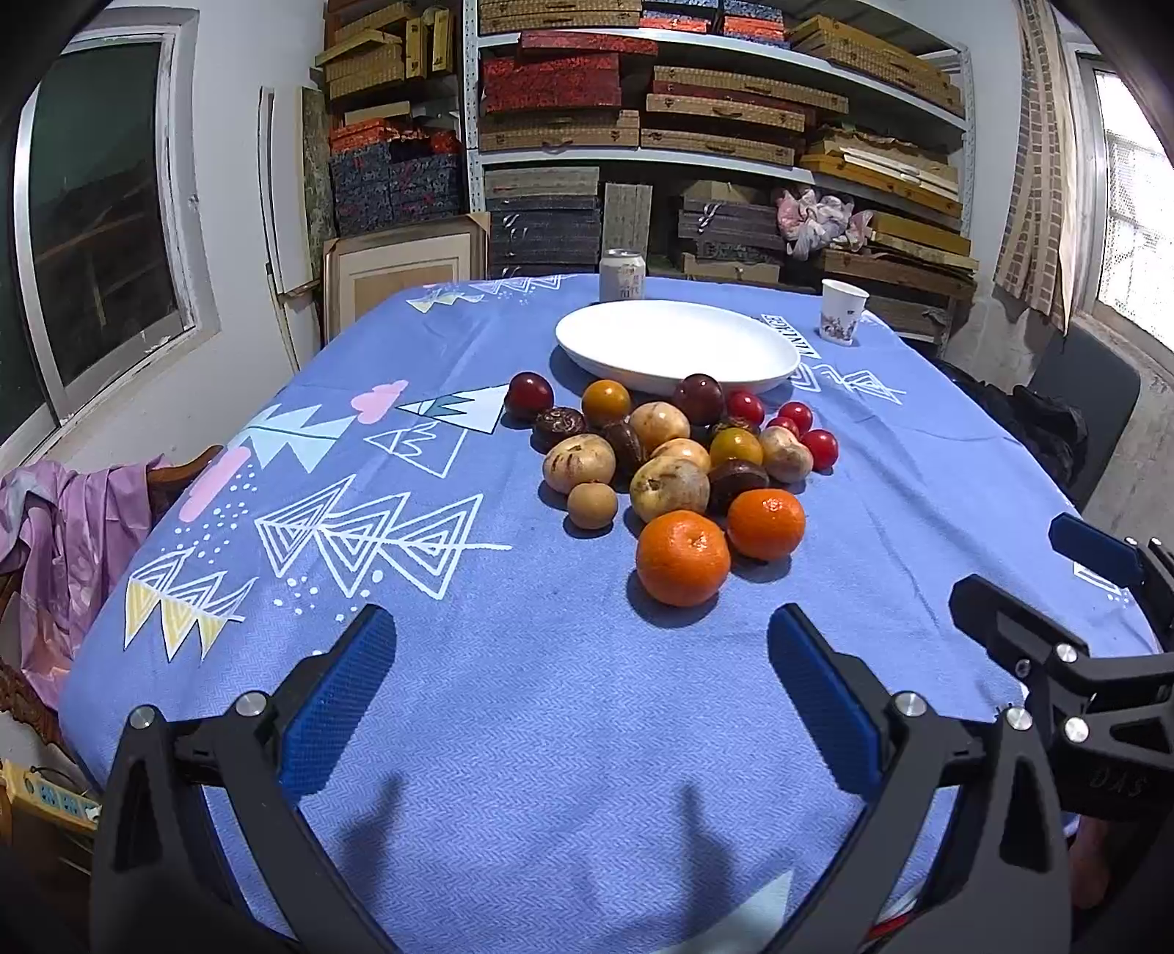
If air were blown at the paper cup from the photo's middle outward, which way would the paper cup be pushed, left or right?
right
If a printed copy of the photo were rotated by 180 degrees once, where would the paper cup be, left or right?
left
If a loop walks image rows from top to bottom, which of the paper cup or the orange located at (682, 555) does it hit first?
the paper cup
If paint floods the photo upward from the bottom, does the paper cup stay clear of it longer than the orange located at (682, 555)?
yes
